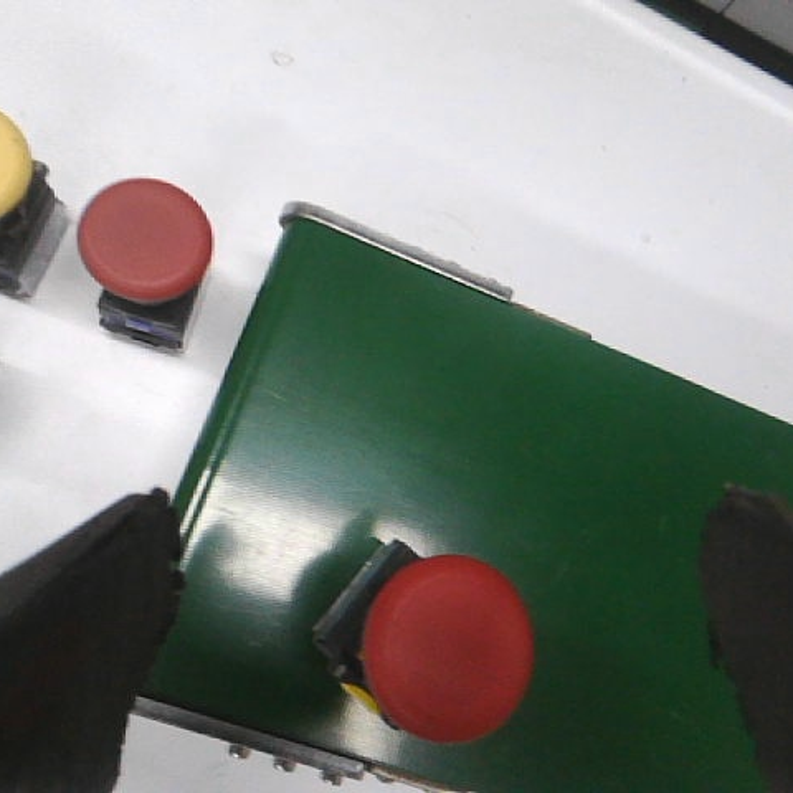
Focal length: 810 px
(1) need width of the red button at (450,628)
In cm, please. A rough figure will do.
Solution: 4 cm
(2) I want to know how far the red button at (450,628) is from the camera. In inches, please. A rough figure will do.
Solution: 7 in
